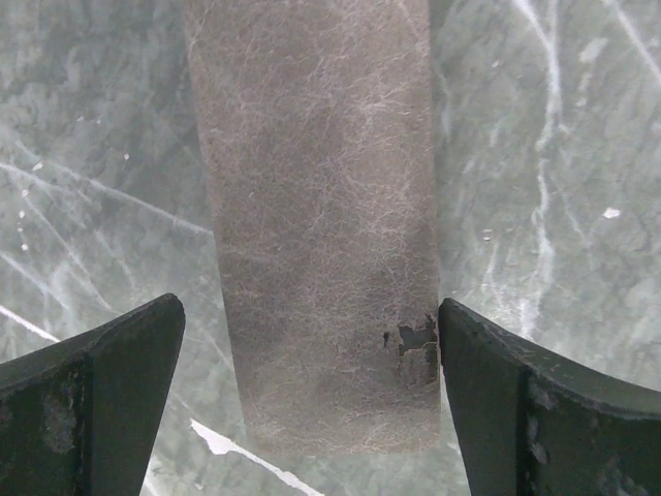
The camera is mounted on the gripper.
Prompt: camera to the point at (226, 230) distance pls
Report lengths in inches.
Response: Roughly 5.2in.

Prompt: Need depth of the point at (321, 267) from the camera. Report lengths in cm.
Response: I'd say 13.2cm.

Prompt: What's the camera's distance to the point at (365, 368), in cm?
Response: Somewhere near 13.8cm.

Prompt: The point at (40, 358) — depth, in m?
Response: I'd estimate 0.089m.

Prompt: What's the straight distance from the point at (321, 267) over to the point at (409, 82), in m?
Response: The distance is about 0.057m.

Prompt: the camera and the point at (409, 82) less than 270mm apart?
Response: Yes.

